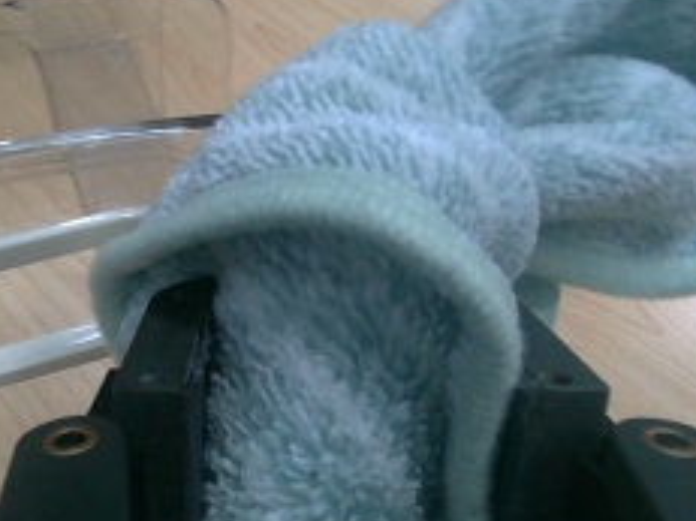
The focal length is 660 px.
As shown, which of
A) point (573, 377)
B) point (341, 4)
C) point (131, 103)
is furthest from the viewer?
point (341, 4)

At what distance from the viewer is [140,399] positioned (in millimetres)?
70

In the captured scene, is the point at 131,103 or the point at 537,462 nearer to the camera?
the point at 537,462

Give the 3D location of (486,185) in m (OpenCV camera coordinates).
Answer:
(0.017, -0.009, 0.086)

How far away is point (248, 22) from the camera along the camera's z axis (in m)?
0.367

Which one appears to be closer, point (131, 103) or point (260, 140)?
point (260, 140)

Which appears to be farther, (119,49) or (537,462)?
(119,49)

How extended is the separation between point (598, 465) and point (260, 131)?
57 mm

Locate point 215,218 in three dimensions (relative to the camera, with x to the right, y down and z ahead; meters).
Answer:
(-0.017, -0.005, 0.083)

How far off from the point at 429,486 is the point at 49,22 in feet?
1.119

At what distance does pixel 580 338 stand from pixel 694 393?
0.047 metres

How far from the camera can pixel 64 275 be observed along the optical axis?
9.66 inches

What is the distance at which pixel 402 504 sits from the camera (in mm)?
83

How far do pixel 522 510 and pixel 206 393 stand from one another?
4.1cm

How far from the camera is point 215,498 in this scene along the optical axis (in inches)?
3.22

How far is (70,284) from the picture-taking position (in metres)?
0.243

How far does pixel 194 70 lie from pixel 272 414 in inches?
11.23

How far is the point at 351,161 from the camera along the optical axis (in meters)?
0.083

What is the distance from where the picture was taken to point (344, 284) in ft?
0.273

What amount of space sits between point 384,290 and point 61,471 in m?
0.043

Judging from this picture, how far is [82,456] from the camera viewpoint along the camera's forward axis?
0.063m

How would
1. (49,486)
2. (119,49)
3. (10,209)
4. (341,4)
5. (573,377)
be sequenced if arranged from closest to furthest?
(49,486)
(573,377)
(10,209)
(119,49)
(341,4)

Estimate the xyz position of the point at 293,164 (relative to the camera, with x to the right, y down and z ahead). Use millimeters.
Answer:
(-7, -12, 84)
